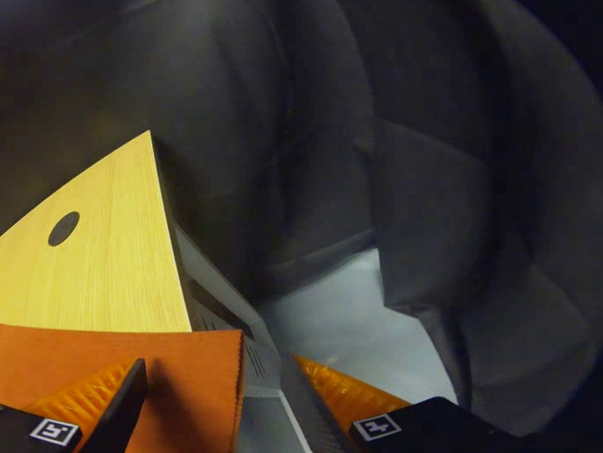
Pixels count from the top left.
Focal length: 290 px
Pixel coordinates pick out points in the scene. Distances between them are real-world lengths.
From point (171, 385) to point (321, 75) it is 54.6 centimetres.
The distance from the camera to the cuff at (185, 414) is 10.0 centimetres.
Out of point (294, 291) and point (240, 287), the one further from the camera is point (294, 291).
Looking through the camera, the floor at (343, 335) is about 84.4 centimetres away.
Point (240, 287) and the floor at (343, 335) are 37.9 centimetres apart.
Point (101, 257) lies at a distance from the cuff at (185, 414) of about 17.7 centimetres.
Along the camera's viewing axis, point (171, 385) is 11.4 centimetres out.
